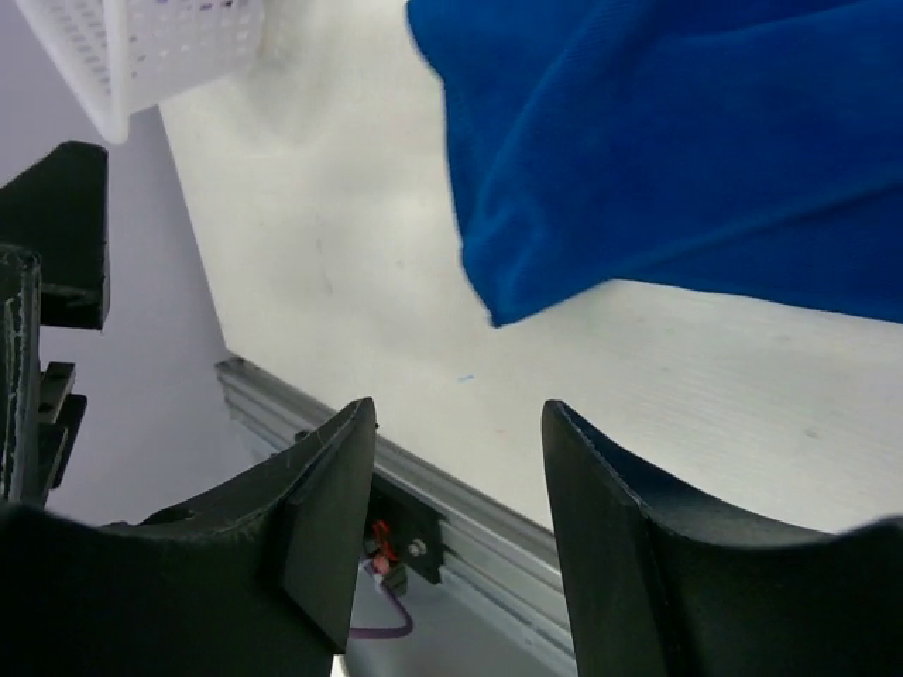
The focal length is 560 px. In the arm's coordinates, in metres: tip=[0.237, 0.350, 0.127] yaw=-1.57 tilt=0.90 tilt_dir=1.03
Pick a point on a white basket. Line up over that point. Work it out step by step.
White basket: pixel (127, 55)
Where the gripper would land: (673, 305)
Gap right in the picture ≈ -0.249 m
Gap up in the picture ≈ 0.091 m
Picture right, in the arm's axes = (cos(yaw), sin(yaw)) = (cos(-1.57), sin(-1.57)) = (0.001, -1.000)
Picture up, in the arm's axes = (-sin(yaw), cos(yaw)) = (1.000, 0.001)
Move = gap right × picture right + gap up × picture up = -0.249 × (0.001, -1.000) + 0.091 × (1.000, 0.001) = (0.091, 0.249) m
Target = tip + move = (0.237, 0.350) + (0.091, 0.249) = (0.328, 0.599) m
Distance to move = √(0.091² + 0.249²) = 0.265 m
Lined up to begin with (within 0.02 m)? 0.265 ≥ 0.02, so no
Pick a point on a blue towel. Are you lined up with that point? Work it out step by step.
Blue towel: pixel (694, 144)
Where the gripper would land: (673, 305)
Gap right in the picture ≈ 0.001 m
Gap up in the picture ≈ 0.062 m
Picture right, in the arm's axes = (cos(yaw), sin(yaw)) = (cos(-1.57), sin(-1.57)) = (0.001, -1.000)
Picture up, in the arm's axes = (-sin(yaw), cos(yaw)) = (1.000, 0.001)
Move = gap right × picture right + gap up × picture up = 0.001 × (0.001, -1.000) + 0.062 × (1.000, 0.001) = (0.062, -0.001) m
Target = tip + move = (0.237, 0.350) + (0.062, -0.001) = (0.299, 0.349) m
Distance to move = √(0.062² + (-0.001)²) = 0.062 m
Lined up (within 0.02 m)? 0.062 ≥ 0.02, so no
